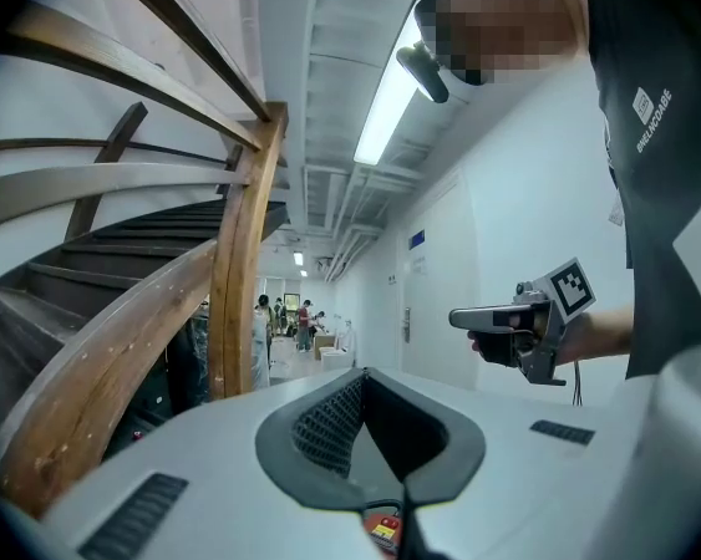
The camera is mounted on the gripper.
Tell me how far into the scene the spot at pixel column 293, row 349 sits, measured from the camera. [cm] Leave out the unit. 392.5
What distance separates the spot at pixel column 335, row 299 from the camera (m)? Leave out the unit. 4.196
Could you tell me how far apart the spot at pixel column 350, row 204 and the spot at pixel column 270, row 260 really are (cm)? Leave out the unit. 233.2
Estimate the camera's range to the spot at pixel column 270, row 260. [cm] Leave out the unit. 380.2
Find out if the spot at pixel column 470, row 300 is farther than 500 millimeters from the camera yes
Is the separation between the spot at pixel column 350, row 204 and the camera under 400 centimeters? yes
